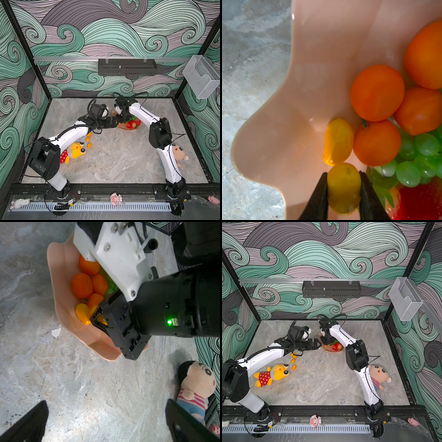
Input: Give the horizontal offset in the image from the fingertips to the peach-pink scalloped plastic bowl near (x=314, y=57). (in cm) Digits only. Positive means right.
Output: -1.7
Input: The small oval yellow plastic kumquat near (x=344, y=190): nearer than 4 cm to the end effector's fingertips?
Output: yes
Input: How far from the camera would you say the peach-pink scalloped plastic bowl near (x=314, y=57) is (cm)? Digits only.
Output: 7.8
